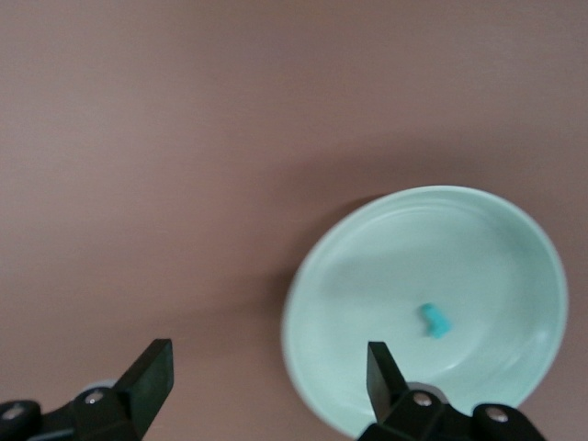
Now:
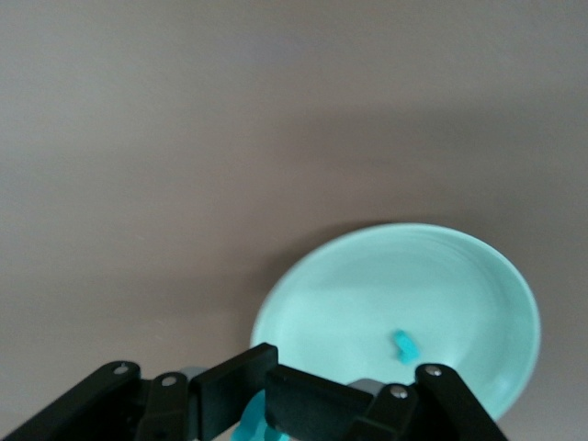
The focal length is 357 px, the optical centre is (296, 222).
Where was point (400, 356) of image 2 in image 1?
[430, 331]
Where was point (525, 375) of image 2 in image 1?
[558, 328]
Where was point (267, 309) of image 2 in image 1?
[292, 294]
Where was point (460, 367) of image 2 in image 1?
[492, 334]
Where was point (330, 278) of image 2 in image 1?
[350, 256]
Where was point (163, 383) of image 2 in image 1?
on the gripper
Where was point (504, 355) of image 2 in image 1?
[533, 311]
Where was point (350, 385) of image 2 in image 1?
on the gripper
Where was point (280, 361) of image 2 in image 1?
on the gripper
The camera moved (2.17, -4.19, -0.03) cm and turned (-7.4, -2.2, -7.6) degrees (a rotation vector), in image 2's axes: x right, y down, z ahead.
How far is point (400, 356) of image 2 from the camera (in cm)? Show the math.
In image 1: (430, 331)
Lens distortion: small
Corrected for the turn = (430, 331) rotated by (7.4, 2.2, 7.6) degrees = (429, 301)
Disparity in y = 301 - 356 = -55 px
Pixels from centre = 301 - 222 = 79 px
Depth = (focal length · move down - pixels from centre · move ahead) / disparity = (357 · (-4.19) - 79 · (-0.03)) / (-55) = (-1495.83 - (-2.37)) / (-55) = -1493.46 / (-55) = 27.2 cm
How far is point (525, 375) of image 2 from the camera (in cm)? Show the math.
In image 1: (558, 328)
Lens distortion: small
Corrected for the turn = (558, 328) rotated by (7.4, 2.2, 7.6) degrees = (556, 316)
Disparity in y = 316 - 375 = -59 px
Pixels from centre = 316 - 222 = 94 px
Depth = (focal length · move down - pixels from centre · move ahead) / disparity = (357 · (-4.19) - 94 · (-0.03)) / (-59) = (-1495.83 - (-2.82)) / (-59) = -1493.01 / (-59) = 25.3 cm
